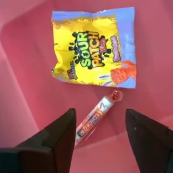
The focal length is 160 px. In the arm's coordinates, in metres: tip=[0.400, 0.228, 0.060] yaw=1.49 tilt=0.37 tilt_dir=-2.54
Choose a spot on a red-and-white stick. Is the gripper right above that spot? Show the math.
Red-and-white stick: pixel (93, 120)
Where the gripper would land: (109, 102)
Gap right in the image: about -0.017 m
Gap up in the image: about -0.019 m
Image right, in the arm's axes = (cos(yaw), sin(yaw)) = (cos(1.49), sin(1.49)) = (0.081, 0.997)
Image up, in the arm's axes = (-sin(yaw), cos(yaw)) = (-0.997, 0.081)
Move = gap right * image right + gap up * image up = -0.017 * (0.081, 0.997) + (-0.019) * (-0.997, 0.081) = (0.018, -0.018) m
Target = tip + move = (0.400, 0.228) + (0.018, -0.018) = (0.418, 0.210) m
Length of the move = sqrt(0.018^2 + (-0.018)^2) = 0.025 m
Lined up (within 0.02 m)? 0.025 >= 0.02, so no
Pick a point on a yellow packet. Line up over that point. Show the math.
Yellow packet: pixel (93, 48)
Where the gripper would land: (109, 102)
Gap right in the image: about -0.014 m
Gap up in the image: about 0.055 m
Image right, in the arm's axes = (cos(yaw), sin(yaw)) = (cos(1.49), sin(1.49)) = (0.081, 0.997)
Image up, in the arm's axes = (-sin(yaw), cos(yaw)) = (-0.997, 0.081)
Move = gap right * image right + gap up * image up = -0.014 * (0.081, 0.997) + 0.055 * (-0.997, 0.081) = (-0.056, -0.010) m
Target = tip + move = (0.400, 0.228) + (-0.056, -0.010) = (0.344, 0.218) m
Length of the move = sqrt((-0.056)^2 + (-0.010)^2) = 0.057 m
Lined up before moving (within 0.02 m)? 0.057 >= 0.02, so no
